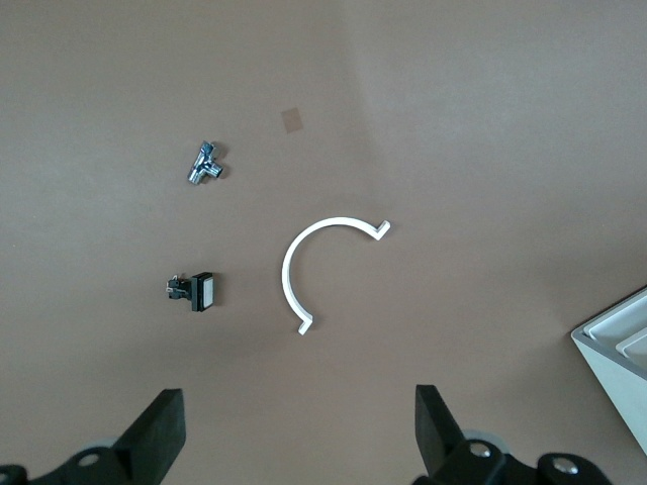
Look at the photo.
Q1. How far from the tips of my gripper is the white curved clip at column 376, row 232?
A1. Around 381 millimeters

